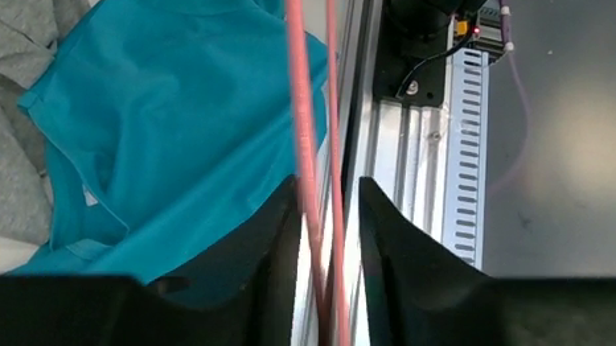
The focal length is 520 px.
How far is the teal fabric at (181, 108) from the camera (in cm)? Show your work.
Real size: about 21.8 cm
Edge pixels: (21, 104), (289, 111)
Apparent size = sqrt((289 - 21)^2 + (111 - 104)^2) = 268 px
Distance = focal length * real size / apparent size = 520 * 21.8 / 268 = 42.3 cm
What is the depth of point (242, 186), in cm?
41.4
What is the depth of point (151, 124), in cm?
41.5
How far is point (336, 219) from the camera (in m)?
0.449
